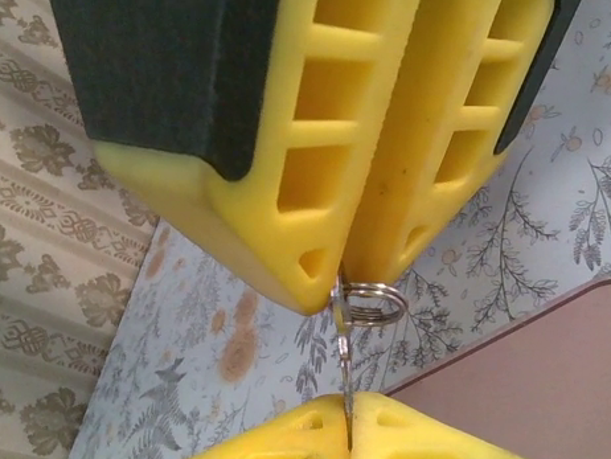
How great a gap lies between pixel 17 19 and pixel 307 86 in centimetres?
74.1

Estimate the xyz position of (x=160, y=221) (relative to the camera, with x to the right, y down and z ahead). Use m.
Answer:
(-0.190, -0.010, 0.696)

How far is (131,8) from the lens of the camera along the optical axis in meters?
0.057

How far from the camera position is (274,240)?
0.063m

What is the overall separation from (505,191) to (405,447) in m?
0.237

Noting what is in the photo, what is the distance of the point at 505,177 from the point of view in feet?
0.936

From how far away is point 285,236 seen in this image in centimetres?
6.4

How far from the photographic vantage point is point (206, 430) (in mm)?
386

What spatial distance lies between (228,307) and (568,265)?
29.5 cm

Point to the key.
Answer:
(347, 363)

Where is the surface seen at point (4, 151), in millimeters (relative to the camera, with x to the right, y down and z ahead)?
(-343, -89, 611)

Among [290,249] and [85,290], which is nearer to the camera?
[290,249]

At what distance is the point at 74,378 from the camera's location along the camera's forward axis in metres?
0.590

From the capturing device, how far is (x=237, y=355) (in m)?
0.405

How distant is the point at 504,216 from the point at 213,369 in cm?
26.4

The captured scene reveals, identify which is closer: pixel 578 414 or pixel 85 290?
pixel 578 414

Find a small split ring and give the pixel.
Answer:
(374, 303)

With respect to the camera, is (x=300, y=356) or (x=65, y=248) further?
(x=65, y=248)

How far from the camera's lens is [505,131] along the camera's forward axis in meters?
0.087
